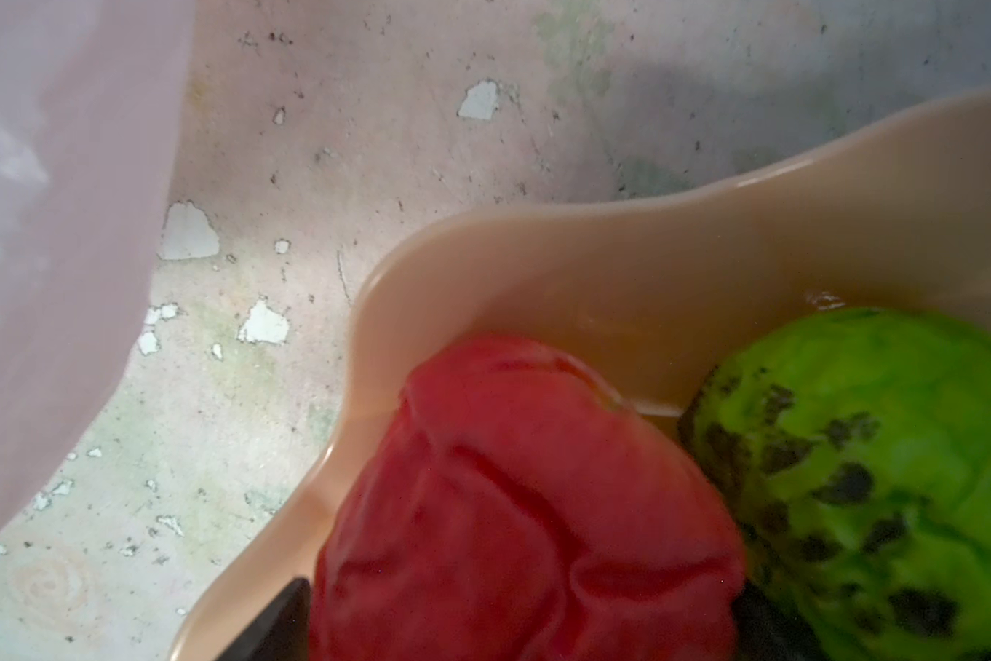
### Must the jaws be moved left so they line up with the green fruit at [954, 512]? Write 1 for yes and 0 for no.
0

